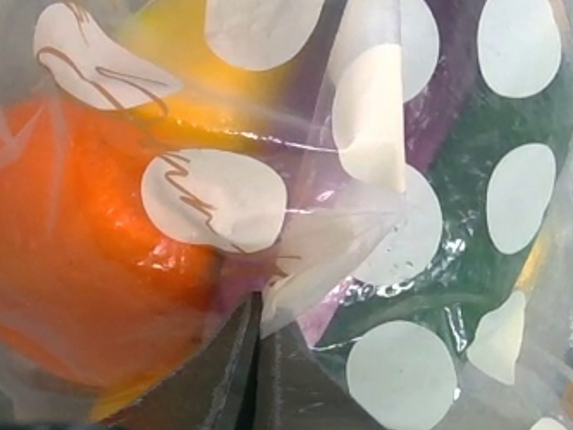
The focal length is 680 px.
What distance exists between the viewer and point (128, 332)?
0.150 m

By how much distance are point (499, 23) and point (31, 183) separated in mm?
119

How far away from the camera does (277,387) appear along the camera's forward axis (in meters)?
0.093

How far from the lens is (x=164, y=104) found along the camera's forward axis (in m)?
0.148

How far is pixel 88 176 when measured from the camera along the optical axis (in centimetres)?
14.4

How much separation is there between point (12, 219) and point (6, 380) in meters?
0.065

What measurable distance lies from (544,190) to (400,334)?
0.059m

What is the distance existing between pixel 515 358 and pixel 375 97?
0.300 ft

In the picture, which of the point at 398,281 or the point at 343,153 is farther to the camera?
the point at 398,281

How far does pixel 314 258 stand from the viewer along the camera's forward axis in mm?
143

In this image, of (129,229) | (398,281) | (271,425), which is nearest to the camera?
(271,425)

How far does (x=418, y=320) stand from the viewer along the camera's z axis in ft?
0.542

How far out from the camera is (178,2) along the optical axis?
162mm

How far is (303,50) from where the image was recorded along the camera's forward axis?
149 millimetres

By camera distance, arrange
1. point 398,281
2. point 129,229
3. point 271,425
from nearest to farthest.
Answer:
1. point 271,425
2. point 129,229
3. point 398,281

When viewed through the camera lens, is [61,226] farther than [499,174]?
No

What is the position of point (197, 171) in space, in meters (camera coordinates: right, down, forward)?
(-0.019, -0.009, 0.142)

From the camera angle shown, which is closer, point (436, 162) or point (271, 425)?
point (271, 425)

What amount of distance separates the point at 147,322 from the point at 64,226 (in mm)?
27

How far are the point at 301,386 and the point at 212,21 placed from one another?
9.4 centimetres

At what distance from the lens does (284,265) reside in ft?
0.468

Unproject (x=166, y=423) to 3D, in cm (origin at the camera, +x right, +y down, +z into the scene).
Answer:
(-1.4, 2.5, 7.9)

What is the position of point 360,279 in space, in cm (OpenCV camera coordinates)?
(1.7, 1.5, 15.5)
